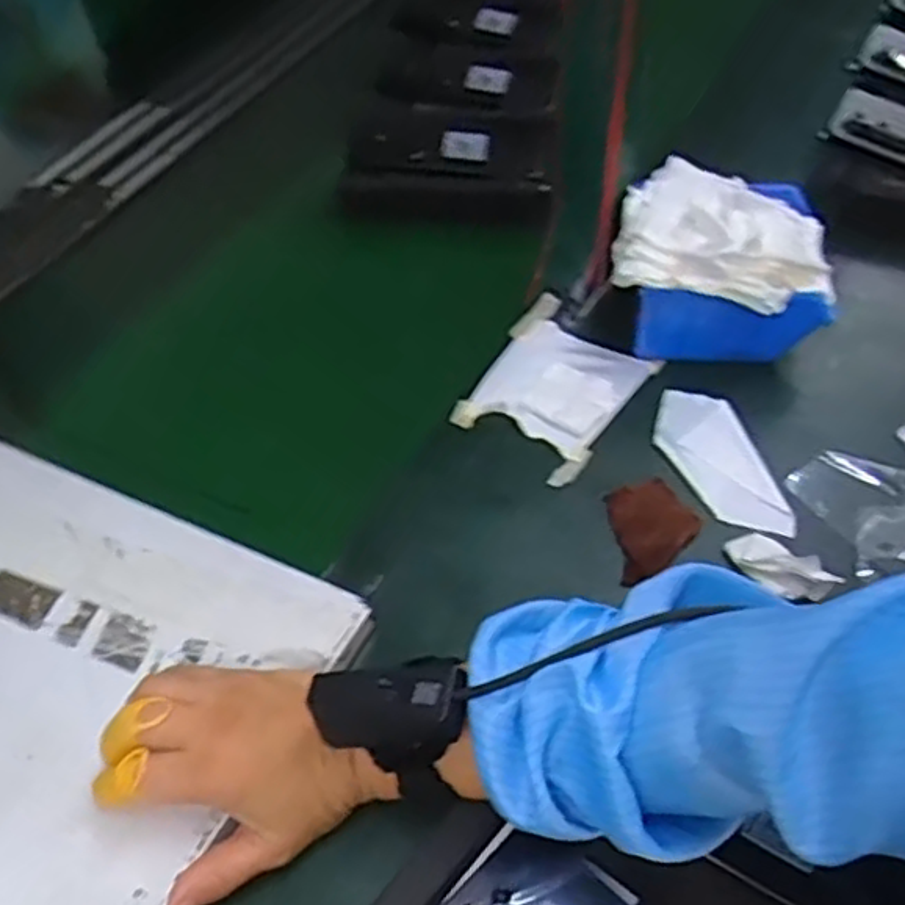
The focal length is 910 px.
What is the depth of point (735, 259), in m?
0.594
